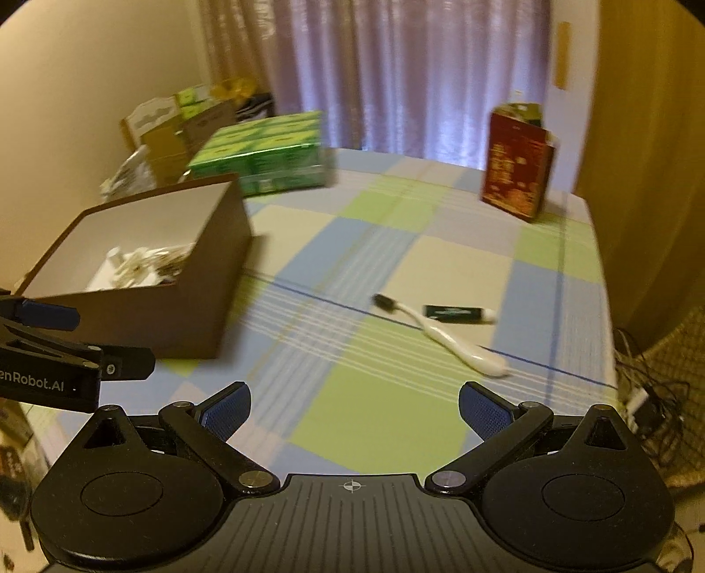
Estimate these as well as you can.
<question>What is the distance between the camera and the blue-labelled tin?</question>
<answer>There isn't a blue-labelled tin in this view.</answer>
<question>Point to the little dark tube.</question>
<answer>(457, 314)</answer>
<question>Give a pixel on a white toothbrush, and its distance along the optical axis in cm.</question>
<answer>(446, 336), 34cm</answer>
